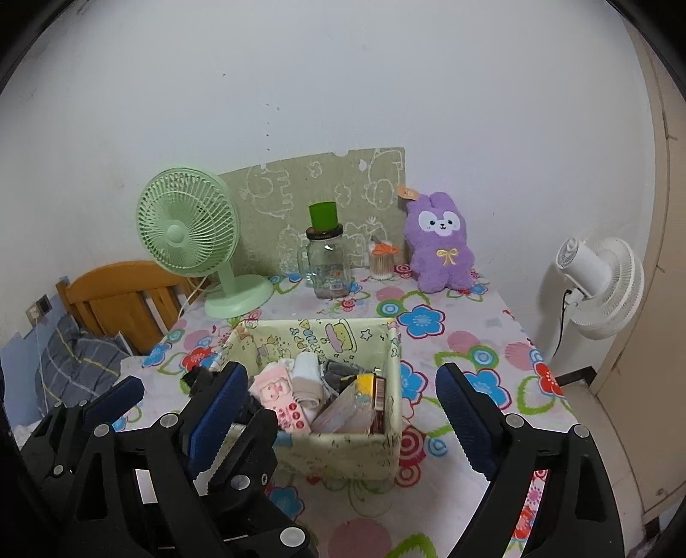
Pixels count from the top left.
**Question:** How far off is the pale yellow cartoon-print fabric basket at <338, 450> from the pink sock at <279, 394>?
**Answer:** Estimated: 10.7 centimetres.

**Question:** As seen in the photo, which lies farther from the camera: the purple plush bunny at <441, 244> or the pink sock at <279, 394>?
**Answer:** The purple plush bunny, it's more distant.

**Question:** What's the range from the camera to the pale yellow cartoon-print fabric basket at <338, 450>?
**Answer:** Estimated at 18.0 centimetres.

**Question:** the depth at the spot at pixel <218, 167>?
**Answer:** Roughly 54.0 centimetres from the viewpoint.

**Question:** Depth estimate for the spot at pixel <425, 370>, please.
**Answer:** Roughly 34.2 centimetres.

